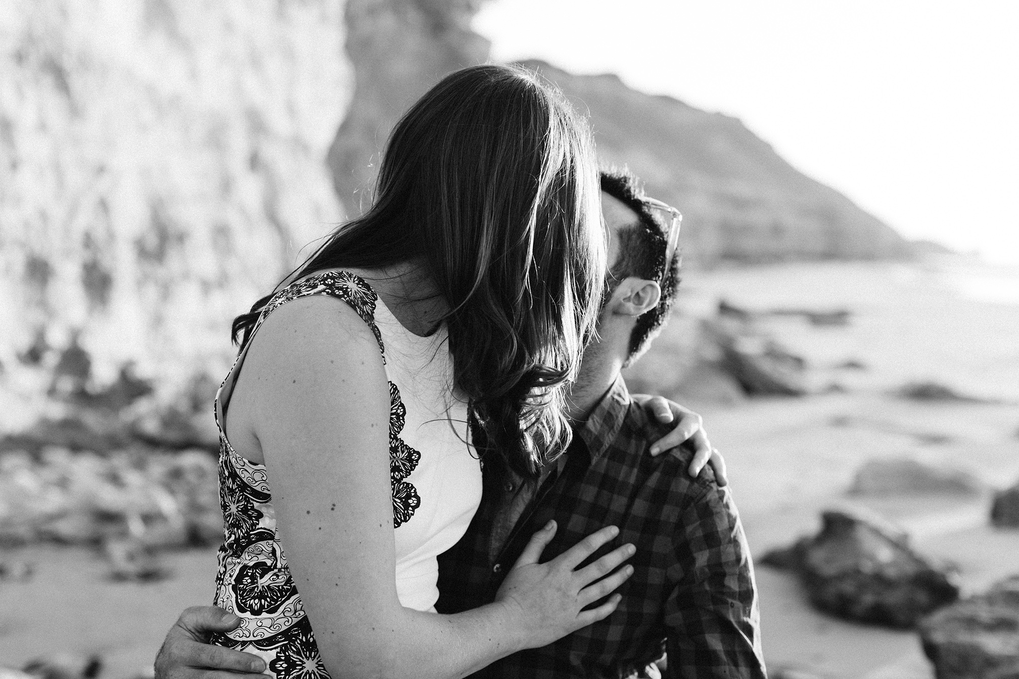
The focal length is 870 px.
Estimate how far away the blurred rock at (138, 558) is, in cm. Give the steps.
Edges: (110, 571), (169, 571)
Real size ≈ 31.6 cm
Size in the image = 169 − 110 = 59 px
Depth = focal length × real size ÷ size in the image = 870 × 31.6 ÷ 59 = 466.0 cm
